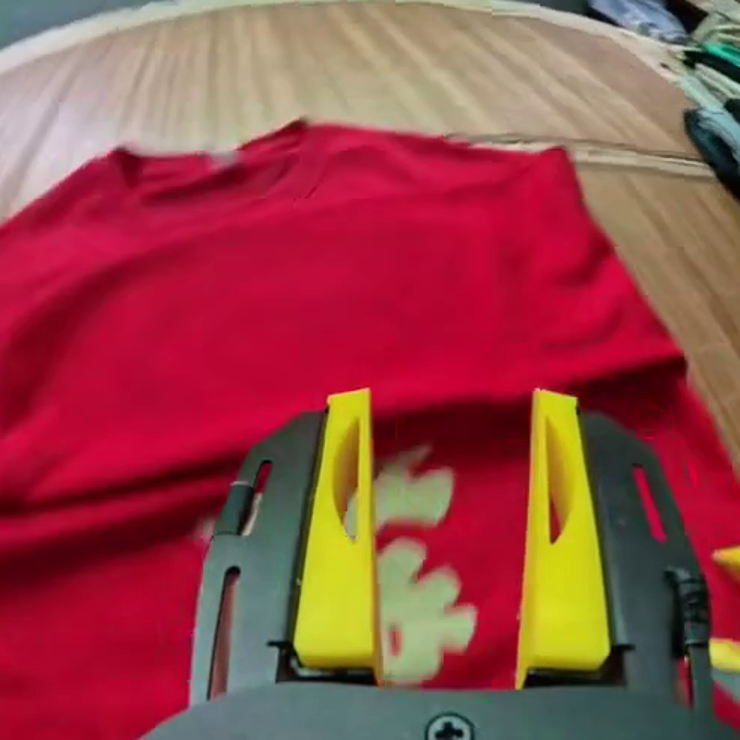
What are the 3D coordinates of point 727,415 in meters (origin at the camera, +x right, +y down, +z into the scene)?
(0.301, 0.034, 0.274)

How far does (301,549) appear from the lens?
3.05 inches

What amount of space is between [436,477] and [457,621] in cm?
8.0

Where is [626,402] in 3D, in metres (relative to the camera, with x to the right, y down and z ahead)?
(0.179, 0.021, 0.261)

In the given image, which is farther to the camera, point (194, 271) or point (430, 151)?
point (430, 151)

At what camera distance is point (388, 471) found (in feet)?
0.76

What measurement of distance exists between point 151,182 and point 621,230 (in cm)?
45.5

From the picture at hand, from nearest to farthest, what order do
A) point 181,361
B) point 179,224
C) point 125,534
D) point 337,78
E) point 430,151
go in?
1. point 125,534
2. point 181,361
3. point 179,224
4. point 430,151
5. point 337,78

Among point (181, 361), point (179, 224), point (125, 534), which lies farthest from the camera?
point (179, 224)

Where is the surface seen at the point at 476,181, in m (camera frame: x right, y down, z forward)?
(0.092, -0.176, 0.363)

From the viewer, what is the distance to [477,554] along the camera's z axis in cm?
21.0

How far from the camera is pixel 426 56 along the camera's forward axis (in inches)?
21.89

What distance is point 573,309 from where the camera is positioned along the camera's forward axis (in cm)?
28.6

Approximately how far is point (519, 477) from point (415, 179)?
0.27 metres

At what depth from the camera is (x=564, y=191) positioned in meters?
0.35

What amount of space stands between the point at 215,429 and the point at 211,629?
0.583 feet

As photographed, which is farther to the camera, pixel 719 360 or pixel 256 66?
pixel 256 66

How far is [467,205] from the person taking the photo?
1.136 ft

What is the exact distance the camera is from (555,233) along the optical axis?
1.064 feet

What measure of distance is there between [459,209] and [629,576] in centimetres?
33.3

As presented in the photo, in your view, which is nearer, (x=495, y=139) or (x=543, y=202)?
(x=543, y=202)

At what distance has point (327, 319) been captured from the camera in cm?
28.2

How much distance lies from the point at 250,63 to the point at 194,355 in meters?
0.49
